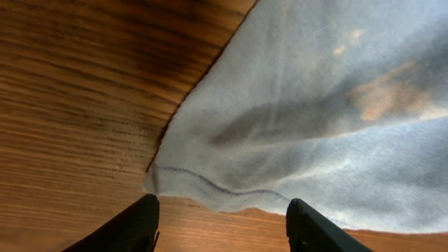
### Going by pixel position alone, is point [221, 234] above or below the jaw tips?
below

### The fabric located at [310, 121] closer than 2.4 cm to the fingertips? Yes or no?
no

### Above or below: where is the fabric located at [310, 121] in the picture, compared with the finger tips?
above

